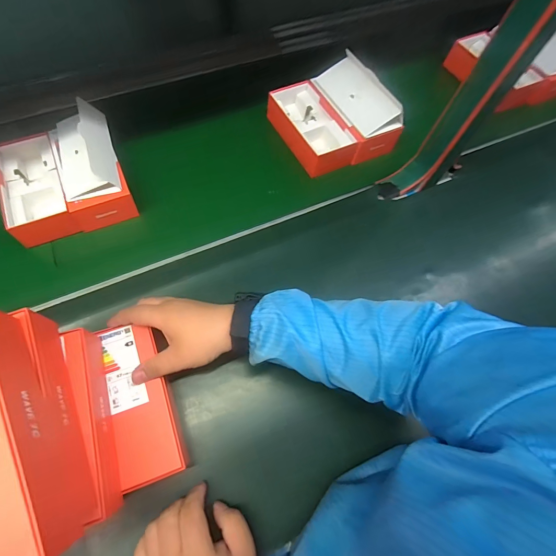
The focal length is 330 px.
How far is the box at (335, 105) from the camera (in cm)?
58.8
